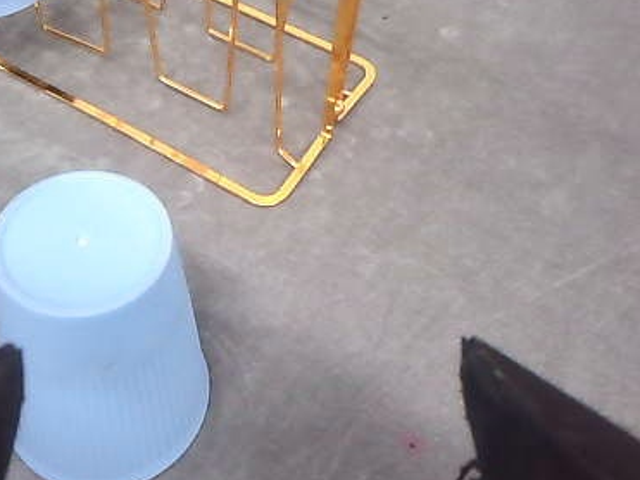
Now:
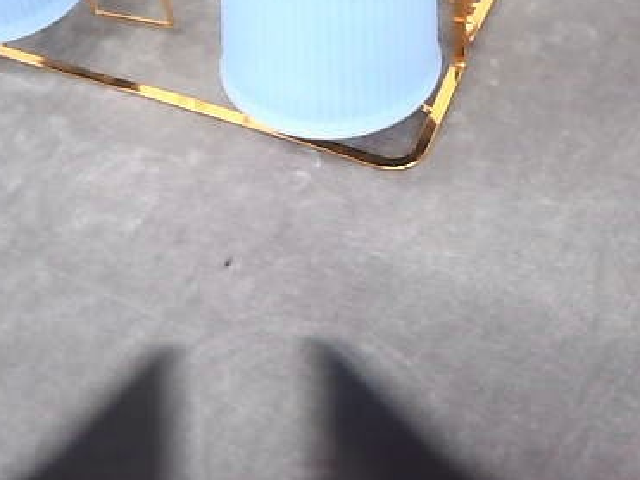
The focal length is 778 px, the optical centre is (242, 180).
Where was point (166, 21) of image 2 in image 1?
[102, 48]
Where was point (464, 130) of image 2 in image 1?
[319, 186]
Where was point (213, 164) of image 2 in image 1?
[116, 172]
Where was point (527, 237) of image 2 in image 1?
[344, 274]
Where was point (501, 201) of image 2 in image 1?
[332, 244]
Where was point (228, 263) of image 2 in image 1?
hidden
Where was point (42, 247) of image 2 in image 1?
out of view
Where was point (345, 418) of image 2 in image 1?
on the gripper
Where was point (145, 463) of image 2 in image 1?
on the gripper
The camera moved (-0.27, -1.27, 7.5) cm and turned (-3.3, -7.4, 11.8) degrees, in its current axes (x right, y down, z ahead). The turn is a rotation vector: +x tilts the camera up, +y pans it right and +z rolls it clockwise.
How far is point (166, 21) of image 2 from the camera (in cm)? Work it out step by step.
In image 1: (102, 48)
Lens distortion: small
Without the rotation = (102, 48) rotated by (3.3, 7.4, -11.8) degrees = (174, 25)
Shift in x = 174 - 166 = 8 px, too small to triangulate
Depth by eye ≈ 38.8 cm
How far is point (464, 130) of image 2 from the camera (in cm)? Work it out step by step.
In image 1: (319, 186)
Lens distortion: small
Without the rotation = (319, 186) rotated by (3.3, 7.4, -11.8) degrees = (417, 114)
Shift in x = 417 - 464 = -47 px
Pixels from centre = 417 - 242 = 175 px
Depth = (focal length × move right - pixels from centre × move ahead) / shift = (778 × (-0.27) - 175 × 7.5) / (-47) = (-210.06 - 1312.5) / (-47) = -1522.56 / (-47) = 32.4 cm
